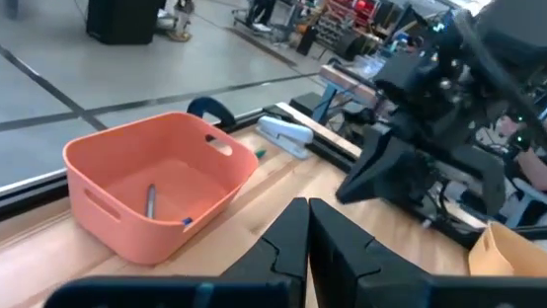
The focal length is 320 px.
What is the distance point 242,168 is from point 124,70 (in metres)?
2.744

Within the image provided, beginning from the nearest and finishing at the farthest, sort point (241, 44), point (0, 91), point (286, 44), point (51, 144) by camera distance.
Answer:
point (51, 144) < point (0, 91) < point (241, 44) < point (286, 44)

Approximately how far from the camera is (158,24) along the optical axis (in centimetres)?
391.0

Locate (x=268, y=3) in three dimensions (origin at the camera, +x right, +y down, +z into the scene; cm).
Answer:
(-8.6, -247.9, 529.1)

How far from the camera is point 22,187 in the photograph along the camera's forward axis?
0.334 metres

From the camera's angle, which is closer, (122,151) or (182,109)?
(122,151)

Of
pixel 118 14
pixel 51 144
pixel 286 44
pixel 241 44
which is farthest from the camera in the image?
pixel 286 44

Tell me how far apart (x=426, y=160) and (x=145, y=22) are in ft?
11.657

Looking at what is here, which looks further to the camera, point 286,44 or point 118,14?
point 286,44

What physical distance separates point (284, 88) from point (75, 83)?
2395mm

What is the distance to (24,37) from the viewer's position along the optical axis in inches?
101.92

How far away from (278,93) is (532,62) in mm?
3685

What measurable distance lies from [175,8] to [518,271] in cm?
444.6

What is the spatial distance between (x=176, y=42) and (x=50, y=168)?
9.147ft

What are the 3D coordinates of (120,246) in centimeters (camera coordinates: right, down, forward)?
(-14.8, 9.0, 31.2)

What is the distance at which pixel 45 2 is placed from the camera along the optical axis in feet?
10.973

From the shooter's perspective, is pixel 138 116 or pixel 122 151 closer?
pixel 122 151

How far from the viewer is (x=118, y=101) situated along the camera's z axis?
7.658ft

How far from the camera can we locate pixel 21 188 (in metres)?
0.332

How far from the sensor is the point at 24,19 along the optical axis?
9.320 feet

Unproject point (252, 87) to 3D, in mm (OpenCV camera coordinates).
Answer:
(-239, -757, 3666)

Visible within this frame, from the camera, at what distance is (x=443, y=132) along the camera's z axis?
26.7cm

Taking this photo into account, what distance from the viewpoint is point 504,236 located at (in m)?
0.552
